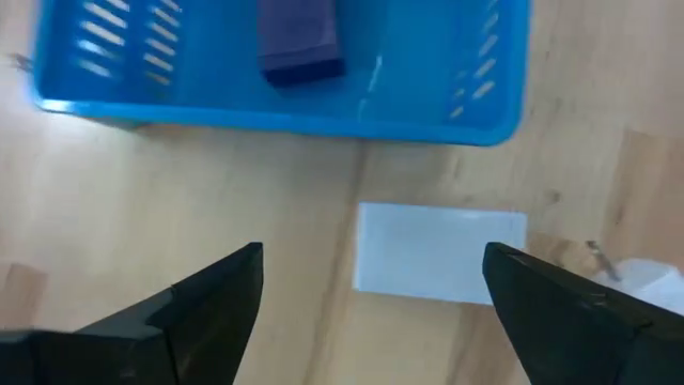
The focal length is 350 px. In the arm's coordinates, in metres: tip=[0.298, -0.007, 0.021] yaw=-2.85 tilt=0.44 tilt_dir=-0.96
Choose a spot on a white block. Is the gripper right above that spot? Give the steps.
White block: pixel (438, 253)
Spot straight below the gripper: (381, 247)
Gap right in the picture ≈ 0.023 m
Gap up in the picture ≈ -0.003 m
Picture right, in the arm's axes = (cos(yaw), sin(yaw)) = (cos(-2.85), sin(-2.85)) = (-0.958, -0.287)
Picture up, in the arm's axes = (-sin(yaw), cos(yaw)) = (0.287, -0.958)
Move = gap right × picture right + gap up × picture up = 0.023 × (-0.958, -0.287) + (-0.003) × (0.287, -0.958) = (-0.023, -0.004) m
New position = tip + move = (0.298, -0.007) + (-0.023, -0.004) = (0.275, -0.011) m
Length of the move = √((-0.023)² + (-0.004)²) = 0.023 m
Lined up (within 0.02 m)? 0.023 ≥ 0.02, so no
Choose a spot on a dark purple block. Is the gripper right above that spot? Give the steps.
Dark purple block: pixel (299, 39)
Spot straight below the gripper: (381, 247)
Gap right in the picture ≈ -0.033 m
Gap up in the picture ≈ 0.085 m
Picture right, in the arm's axes = (cos(yaw), sin(yaw)) = (cos(-2.85), sin(-2.85)) = (-0.958, -0.287)
Picture up, in the arm's axes = (-sin(yaw), cos(yaw)) = (0.287, -0.958)
Move = gap right × picture right + gap up × picture up = -0.033 × (-0.958, -0.287) + 0.085 × (0.287, -0.958) = (0.056, -0.072) m
New position = tip + move = (0.298, -0.007) + (0.056, -0.072) = (0.354, -0.079) m
Length of the move = √(0.056² + (-0.072)²) = 0.091 m
Lined up (within 0.02 m)? 0.091 ≥ 0.02, so no
